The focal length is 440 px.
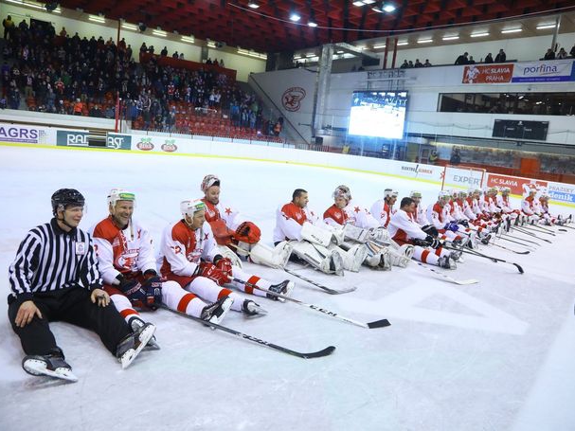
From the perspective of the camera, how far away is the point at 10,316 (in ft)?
8.79

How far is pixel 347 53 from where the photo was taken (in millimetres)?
25669

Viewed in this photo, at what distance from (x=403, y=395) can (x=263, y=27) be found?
81.6 ft

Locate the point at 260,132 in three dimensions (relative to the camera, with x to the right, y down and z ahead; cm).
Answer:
(-152, -464, 2431)

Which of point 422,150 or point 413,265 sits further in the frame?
point 422,150

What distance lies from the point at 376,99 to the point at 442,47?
429 centimetres

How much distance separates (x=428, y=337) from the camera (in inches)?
138

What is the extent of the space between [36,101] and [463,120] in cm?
1753

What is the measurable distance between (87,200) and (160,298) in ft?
15.7

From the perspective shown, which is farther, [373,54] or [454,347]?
[373,54]

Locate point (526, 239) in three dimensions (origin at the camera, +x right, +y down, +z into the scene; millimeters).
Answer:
(4813, 478, 8662)

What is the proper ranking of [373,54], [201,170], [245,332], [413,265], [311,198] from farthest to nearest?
[373,54], [201,170], [311,198], [413,265], [245,332]

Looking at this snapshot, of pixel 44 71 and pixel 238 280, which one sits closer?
pixel 238 280

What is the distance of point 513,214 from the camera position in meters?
9.90

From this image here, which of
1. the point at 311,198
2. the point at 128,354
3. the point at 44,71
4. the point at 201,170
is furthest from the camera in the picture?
the point at 44,71

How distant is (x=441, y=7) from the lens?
58.1 feet

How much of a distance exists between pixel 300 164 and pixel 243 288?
55.7 feet

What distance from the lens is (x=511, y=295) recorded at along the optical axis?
4906 millimetres

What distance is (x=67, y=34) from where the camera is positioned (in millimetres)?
23491

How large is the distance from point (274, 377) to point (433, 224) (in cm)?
530

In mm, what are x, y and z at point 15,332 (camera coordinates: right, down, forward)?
(-1738, 752, 2832)

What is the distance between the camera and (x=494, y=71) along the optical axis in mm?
18438

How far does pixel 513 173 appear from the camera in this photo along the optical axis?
15532mm
